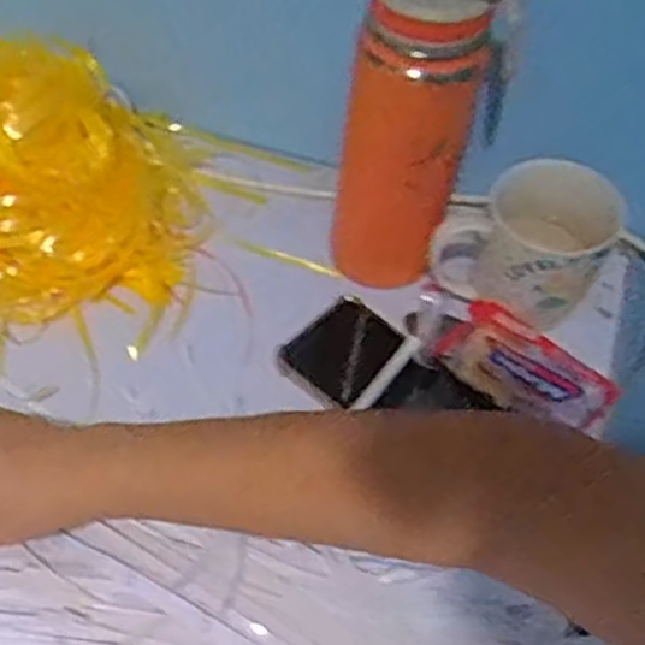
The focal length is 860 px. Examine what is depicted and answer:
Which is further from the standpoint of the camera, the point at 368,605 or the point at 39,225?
the point at 39,225

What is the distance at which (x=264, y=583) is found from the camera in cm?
47.2

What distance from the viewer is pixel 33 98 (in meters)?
0.573

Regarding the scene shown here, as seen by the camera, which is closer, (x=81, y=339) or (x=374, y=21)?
(x=374, y=21)

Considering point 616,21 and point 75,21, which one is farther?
point 75,21

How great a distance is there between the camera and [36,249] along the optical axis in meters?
0.581

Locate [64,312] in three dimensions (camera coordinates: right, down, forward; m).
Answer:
(-0.183, -0.007, 0.599)

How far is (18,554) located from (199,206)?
30.5 cm

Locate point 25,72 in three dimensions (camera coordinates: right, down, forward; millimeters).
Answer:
(-195, -161, 571)

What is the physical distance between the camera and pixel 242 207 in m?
0.677

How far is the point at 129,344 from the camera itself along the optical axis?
0.598 metres

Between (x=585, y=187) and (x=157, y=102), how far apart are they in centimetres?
38.3

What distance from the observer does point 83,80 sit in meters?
0.597

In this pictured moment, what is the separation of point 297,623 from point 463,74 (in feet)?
1.056

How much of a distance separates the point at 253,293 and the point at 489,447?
28.3cm

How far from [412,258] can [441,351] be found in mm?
68

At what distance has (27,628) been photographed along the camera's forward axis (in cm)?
44.9

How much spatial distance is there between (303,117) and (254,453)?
0.367 m

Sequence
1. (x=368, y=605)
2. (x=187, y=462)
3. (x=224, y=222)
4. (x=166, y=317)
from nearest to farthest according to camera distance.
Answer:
(x=187, y=462), (x=368, y=605), (x=166, y=317), (x=224, y=222)

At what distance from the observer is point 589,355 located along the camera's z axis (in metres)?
0.674

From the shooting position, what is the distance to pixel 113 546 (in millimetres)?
479

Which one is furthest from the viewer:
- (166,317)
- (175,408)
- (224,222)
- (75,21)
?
(75,21)

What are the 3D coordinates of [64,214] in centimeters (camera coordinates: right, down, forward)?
(-17.8, -7.3, 58.9)
